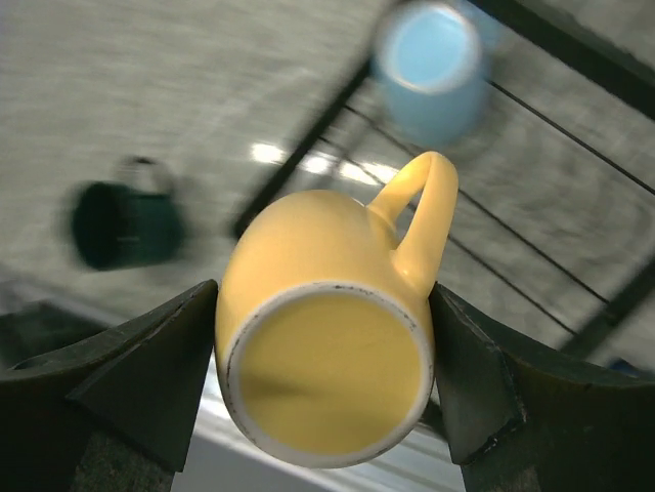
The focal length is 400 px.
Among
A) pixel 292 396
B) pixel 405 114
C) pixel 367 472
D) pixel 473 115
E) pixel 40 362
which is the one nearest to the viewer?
pixel 40 362

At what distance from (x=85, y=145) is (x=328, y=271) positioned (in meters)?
0.512

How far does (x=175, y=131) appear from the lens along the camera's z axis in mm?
458

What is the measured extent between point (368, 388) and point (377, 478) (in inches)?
13.40

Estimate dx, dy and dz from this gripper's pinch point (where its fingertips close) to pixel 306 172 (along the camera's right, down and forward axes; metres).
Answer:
(-0.025, -0.092, 0.265)

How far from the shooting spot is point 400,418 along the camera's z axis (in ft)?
0.362

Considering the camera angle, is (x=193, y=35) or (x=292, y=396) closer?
(x=292, y=396)

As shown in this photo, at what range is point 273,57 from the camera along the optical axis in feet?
1.401

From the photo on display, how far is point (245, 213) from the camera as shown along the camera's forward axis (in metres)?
0.375

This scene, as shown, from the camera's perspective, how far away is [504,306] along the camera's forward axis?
0.359 metres

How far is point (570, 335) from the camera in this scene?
1.138 ft

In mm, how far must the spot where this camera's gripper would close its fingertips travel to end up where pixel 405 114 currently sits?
208

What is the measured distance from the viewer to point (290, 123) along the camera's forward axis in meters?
0.421

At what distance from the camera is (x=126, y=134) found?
0.476 meters

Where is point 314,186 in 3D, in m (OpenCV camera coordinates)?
(-0.021, -0.059, 0.409)

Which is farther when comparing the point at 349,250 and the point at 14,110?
the point at 14,110

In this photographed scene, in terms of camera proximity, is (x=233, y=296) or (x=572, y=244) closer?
(x=233, y=296)

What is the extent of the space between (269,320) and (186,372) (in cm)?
3.8

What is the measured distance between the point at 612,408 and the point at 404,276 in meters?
0.069

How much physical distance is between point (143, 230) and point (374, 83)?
0.269 meters

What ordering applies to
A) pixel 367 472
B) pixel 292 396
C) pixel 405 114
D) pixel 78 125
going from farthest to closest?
pixel 78 125 → pixel 367 472 → pixel 405 114 → pixel 292 396

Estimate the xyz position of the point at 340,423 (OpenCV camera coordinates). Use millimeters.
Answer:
(1, 49, 110)

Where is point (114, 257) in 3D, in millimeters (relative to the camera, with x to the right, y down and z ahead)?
(-239, 15, 430)

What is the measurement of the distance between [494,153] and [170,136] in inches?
13.81

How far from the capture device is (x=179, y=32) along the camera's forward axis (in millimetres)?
459

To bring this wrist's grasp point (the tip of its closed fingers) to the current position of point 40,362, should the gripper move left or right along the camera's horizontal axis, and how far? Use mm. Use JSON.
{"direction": "left", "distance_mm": 52}

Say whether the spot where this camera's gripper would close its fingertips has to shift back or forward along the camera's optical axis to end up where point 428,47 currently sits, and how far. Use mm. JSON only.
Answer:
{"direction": "forward", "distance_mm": 109}
